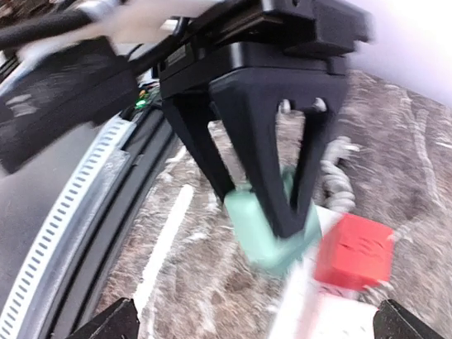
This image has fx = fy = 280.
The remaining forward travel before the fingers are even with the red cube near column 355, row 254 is 12.9 cm.
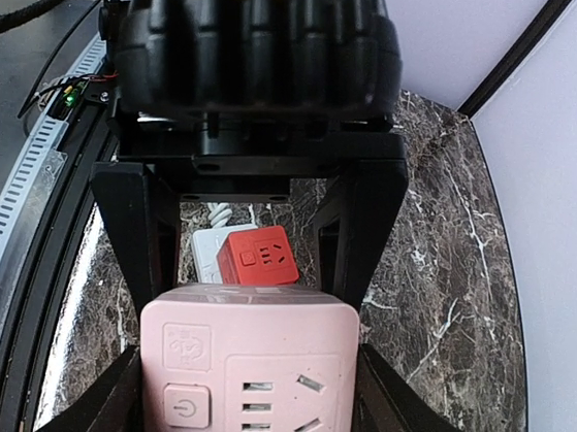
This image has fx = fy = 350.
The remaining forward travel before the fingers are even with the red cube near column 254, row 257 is 20.4 cm.
